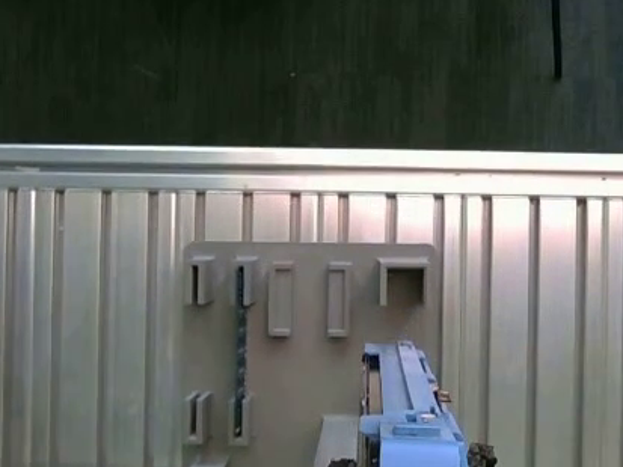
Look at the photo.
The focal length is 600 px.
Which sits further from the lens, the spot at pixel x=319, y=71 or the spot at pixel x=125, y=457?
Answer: the spot at pixel x=319, y=71
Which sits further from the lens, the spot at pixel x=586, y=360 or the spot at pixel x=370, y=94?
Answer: the spot at pixel x=370, y=94
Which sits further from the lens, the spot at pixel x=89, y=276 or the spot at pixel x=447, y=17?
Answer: the spot at pixel x=447, y=17
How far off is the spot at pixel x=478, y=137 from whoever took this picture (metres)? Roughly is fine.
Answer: 1.3 meters
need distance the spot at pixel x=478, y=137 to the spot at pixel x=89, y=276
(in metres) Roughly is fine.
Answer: 1.0 meters
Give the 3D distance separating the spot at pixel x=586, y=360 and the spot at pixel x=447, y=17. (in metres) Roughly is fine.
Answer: 1.0 meters
